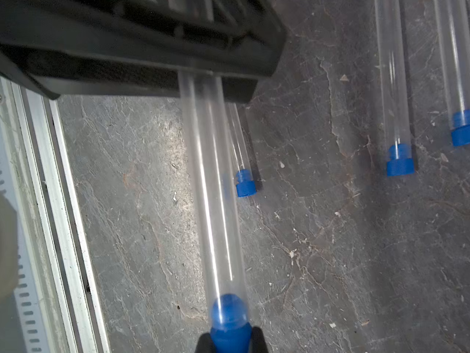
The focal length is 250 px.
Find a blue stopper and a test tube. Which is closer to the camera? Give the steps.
Blue stopper: pixel (233, 344), depth ≈ 8.3 cm
Test tube: pixel (466, 76), depth ≈ 16.8 cm
Depths: 8.3 < 16.8
Answer: blue stopper
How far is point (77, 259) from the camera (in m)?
0.280
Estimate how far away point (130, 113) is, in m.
0.243
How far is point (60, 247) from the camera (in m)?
0.285
